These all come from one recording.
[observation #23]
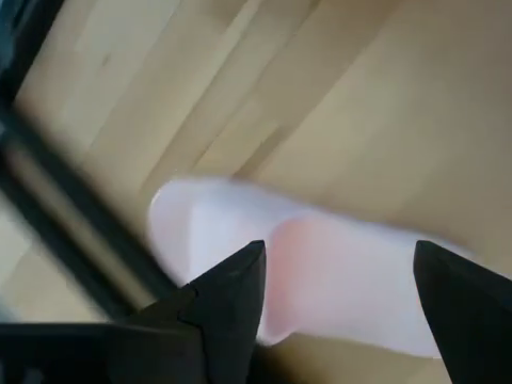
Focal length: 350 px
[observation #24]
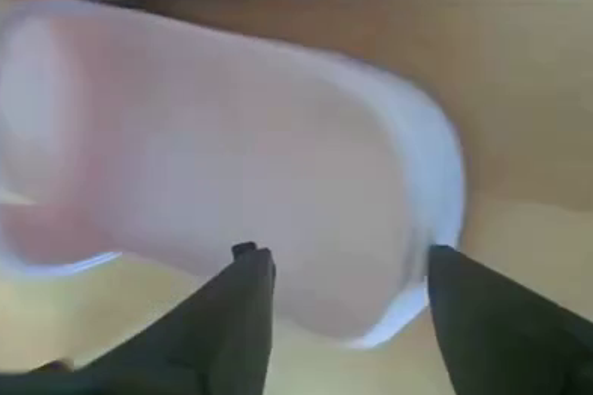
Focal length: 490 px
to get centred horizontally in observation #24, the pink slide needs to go right.
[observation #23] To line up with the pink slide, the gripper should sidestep right.
